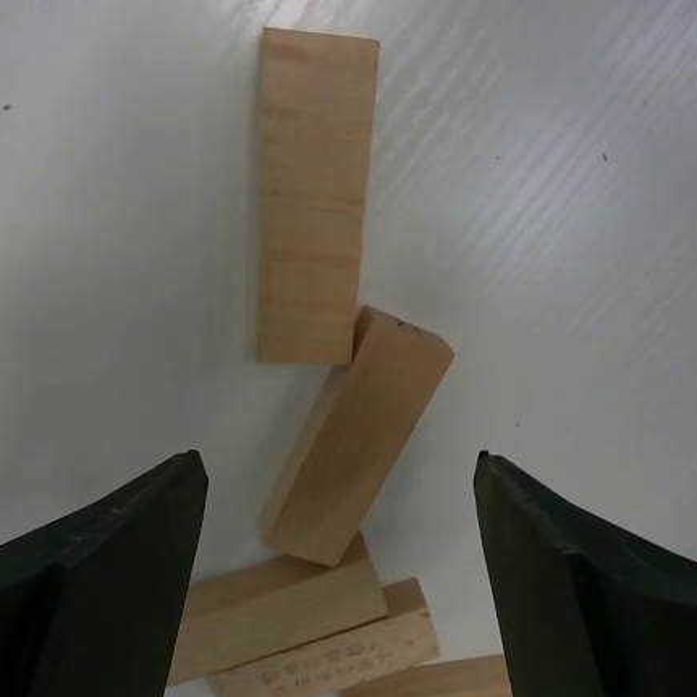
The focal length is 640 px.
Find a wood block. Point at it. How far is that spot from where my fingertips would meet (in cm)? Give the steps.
Where the fingertips would meet: pixel (336, 467), depth ≈ 14.9 cm
Wood block: pixel (317, 76), depth ≈ 13.5 cm
Ahead = object depth − fingertip depth = 13.5 − 14.9 = -1.4 cm
Right of the fingertips ≈ -0.3 cm
Down from the fingertips ≈ -8.5 cm
Total distance = √(ahead² + right² + down²) = √((-1.4)² + (-0.3)² + (-8.5)²) = 8.6 cm
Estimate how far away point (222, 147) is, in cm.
14.9
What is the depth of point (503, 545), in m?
0.118
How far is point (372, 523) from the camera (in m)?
0.201
